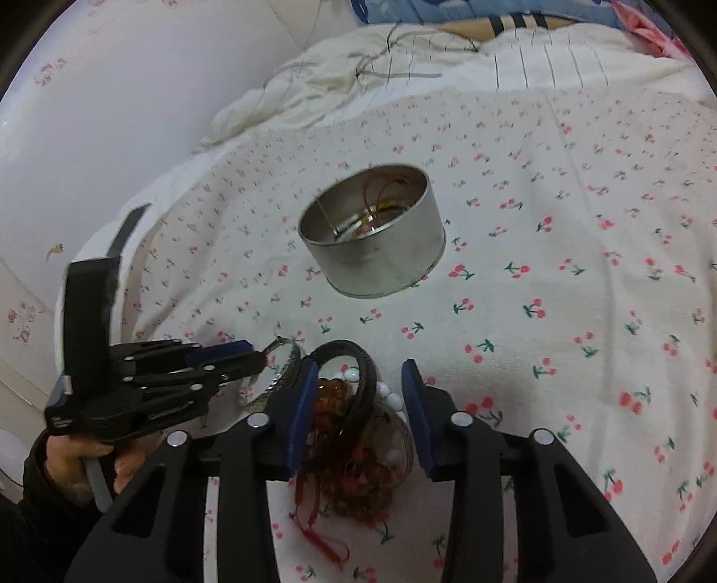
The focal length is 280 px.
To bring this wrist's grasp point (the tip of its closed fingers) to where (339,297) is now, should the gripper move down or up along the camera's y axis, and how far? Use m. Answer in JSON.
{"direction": "up", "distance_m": 0.039}

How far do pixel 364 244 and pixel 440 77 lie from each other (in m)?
0.51

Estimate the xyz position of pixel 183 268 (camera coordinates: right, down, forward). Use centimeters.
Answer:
(-26.5, -4.8, 35.1)

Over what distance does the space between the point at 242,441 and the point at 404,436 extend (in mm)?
85

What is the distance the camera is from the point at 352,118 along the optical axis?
47.2 centimetres

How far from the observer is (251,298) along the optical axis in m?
0.26

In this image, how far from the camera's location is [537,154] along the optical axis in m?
0.19

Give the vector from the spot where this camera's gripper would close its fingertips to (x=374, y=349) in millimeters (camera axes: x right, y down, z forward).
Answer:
(7, -9, 30)

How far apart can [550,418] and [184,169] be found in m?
0.69

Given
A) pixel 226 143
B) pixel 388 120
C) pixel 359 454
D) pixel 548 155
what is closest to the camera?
pixel 359 454

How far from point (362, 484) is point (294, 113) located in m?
0.77

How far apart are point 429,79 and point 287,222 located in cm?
45.0

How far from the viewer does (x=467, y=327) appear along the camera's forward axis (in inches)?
5.47

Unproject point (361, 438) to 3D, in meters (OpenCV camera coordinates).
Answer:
(0.001, 0.067, 0.122)

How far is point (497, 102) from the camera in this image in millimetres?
273

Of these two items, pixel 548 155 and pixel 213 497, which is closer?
pixel 213 497

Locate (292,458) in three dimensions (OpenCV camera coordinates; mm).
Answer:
(-19, 45, 68)

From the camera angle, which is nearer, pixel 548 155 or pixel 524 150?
pixel 548 155

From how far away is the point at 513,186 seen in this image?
185mm

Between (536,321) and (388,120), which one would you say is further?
(388,120)

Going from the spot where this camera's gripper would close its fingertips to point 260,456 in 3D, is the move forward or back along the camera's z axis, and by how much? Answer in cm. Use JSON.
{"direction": "back", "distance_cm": 6.4}

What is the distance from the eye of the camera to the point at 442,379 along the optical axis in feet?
0.43

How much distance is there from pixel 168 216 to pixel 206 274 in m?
0.14

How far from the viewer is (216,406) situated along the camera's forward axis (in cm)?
18.8

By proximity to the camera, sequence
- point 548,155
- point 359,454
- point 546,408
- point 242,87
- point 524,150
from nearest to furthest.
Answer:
point 546,408
point 359,454
point 548,155
point 524,150
point 242,87

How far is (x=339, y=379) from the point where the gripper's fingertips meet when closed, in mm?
26

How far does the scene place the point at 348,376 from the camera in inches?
6.08
